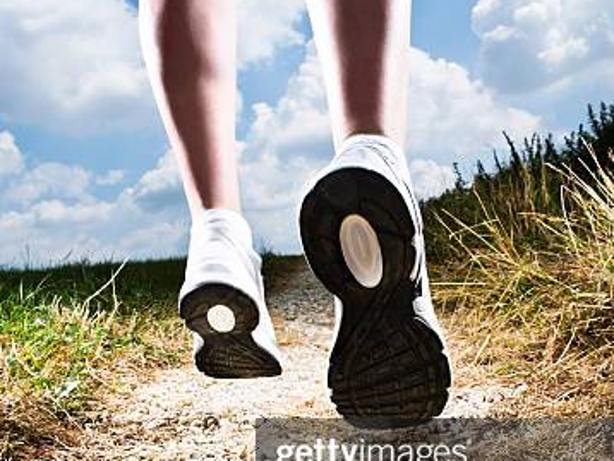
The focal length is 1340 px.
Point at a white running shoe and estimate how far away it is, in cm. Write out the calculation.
Position in the image: (376, 287)
Edges: (352, 136), (397, 424)
Span in the image = √((397 − 352)² + (424 − 136)²) = 291 px
True span ≈ 24.0 cm
Depth = focal length × true span ÷ span in the image = 1340 × 24.0 ÷ 291 = 110.5 cm
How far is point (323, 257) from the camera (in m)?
1.082
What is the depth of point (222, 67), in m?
1.333
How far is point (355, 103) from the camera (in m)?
1.111
